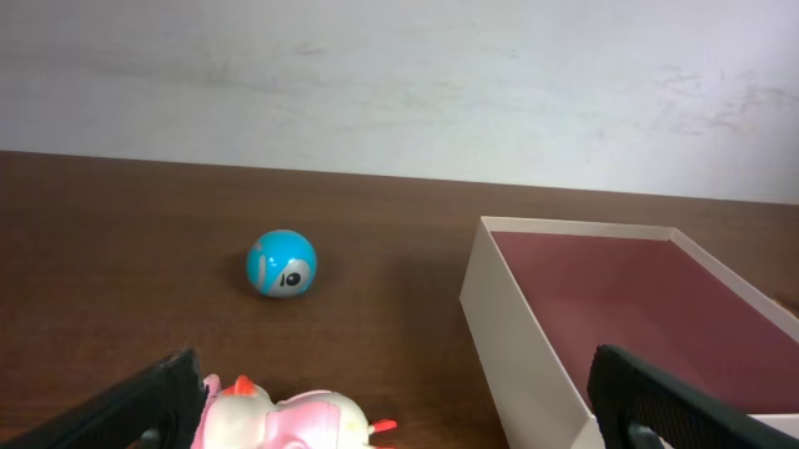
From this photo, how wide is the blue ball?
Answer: 0.056 m
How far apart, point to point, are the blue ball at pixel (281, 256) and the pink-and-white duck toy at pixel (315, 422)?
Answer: 0.154 m
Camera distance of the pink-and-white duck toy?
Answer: 0.210 m
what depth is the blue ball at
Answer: 0.332 m
